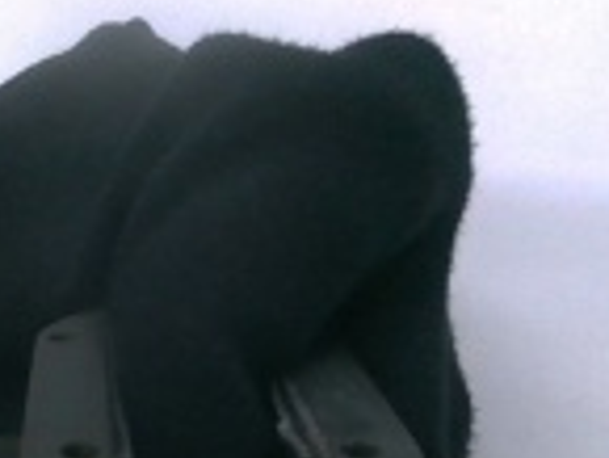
[INFO] depth to the spot at pixel <224, 300>: 93 mm
[INFO] camera depth of the spot at pixel <233, 191>: 97 mm
[INFO] 3D distance between the spot at pixel <455, 52> and the spot at pixel <233, 191>: 131 mm
[INFO] est. distance the spot at pixel <10, 371> to the spot at pixel <338, 115>: 84 mm
